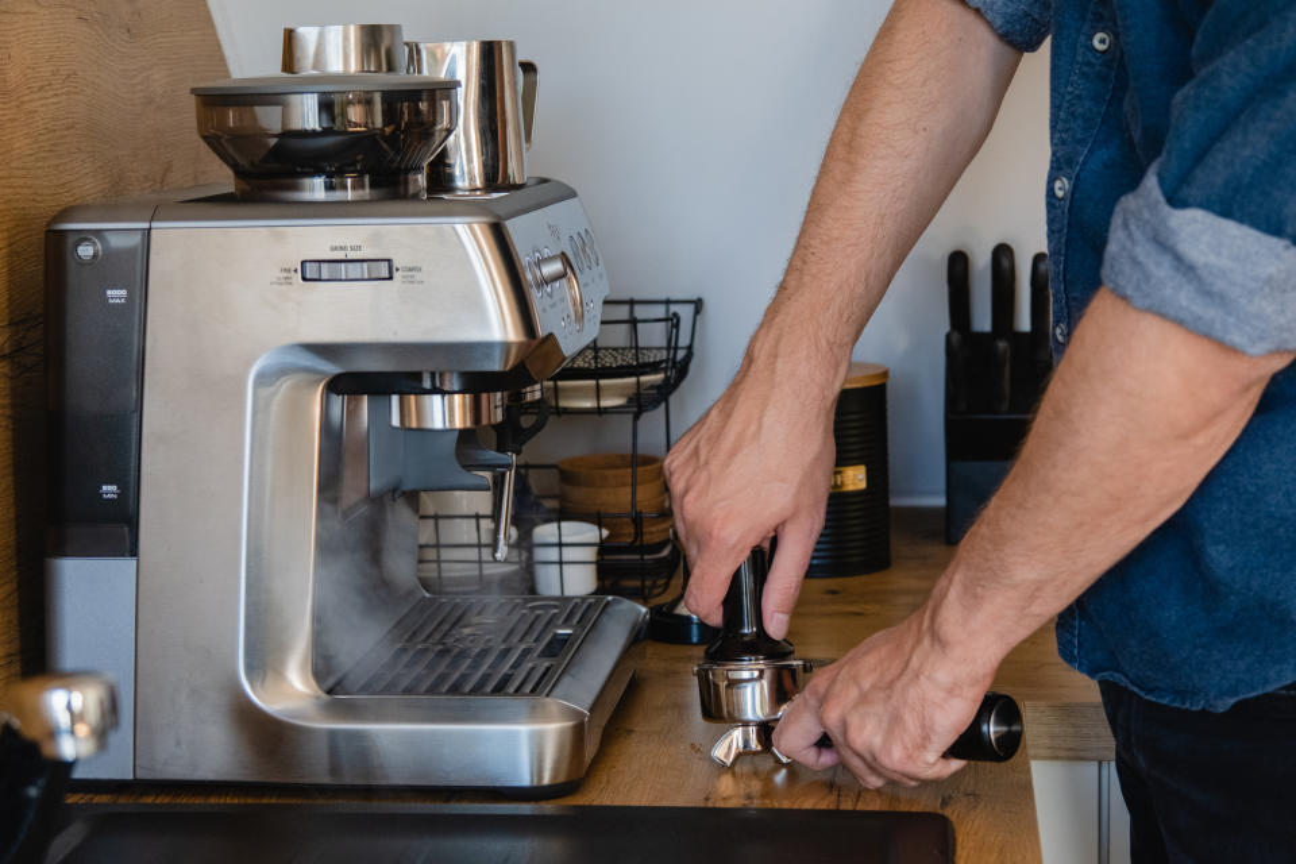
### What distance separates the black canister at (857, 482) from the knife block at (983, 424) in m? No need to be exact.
0.1 m

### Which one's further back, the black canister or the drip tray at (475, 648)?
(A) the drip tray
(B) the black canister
B

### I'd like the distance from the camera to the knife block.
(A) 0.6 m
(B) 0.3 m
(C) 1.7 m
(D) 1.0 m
C

